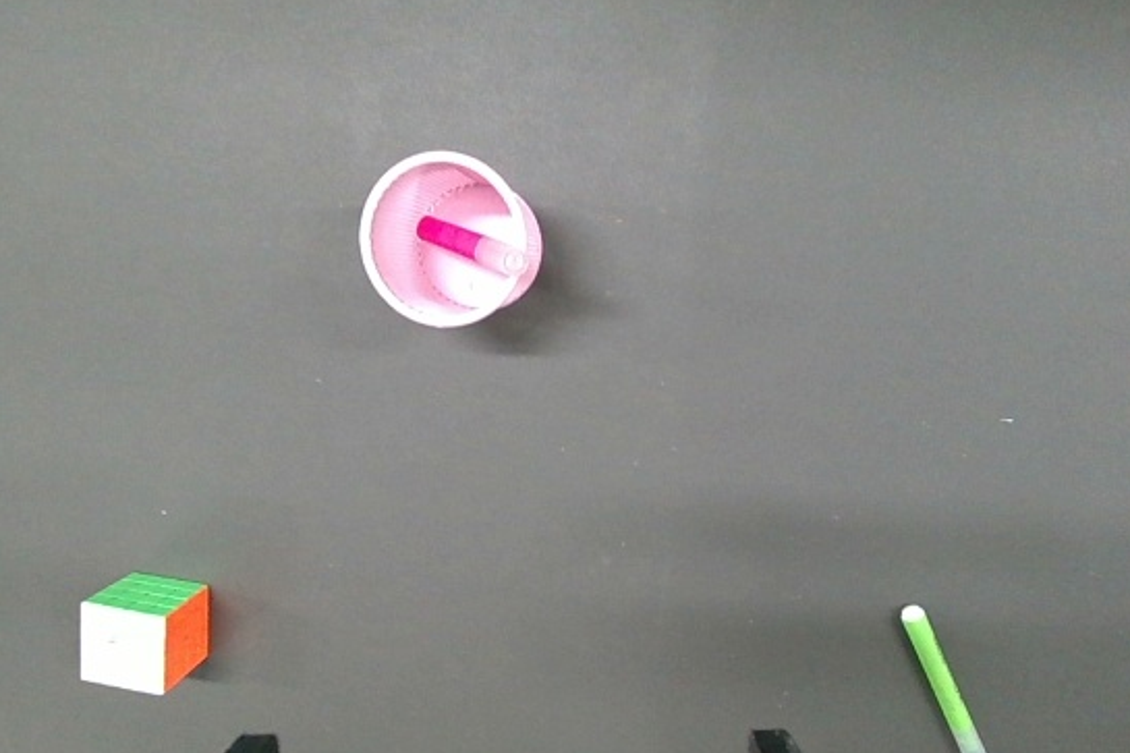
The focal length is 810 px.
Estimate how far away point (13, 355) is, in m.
0.568
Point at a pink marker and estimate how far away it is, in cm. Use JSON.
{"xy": [440, 233], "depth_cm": 48.6}
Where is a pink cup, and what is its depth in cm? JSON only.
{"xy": [440, 287], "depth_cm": 52.2}
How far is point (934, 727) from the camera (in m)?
0.566
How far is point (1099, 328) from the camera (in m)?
0.494
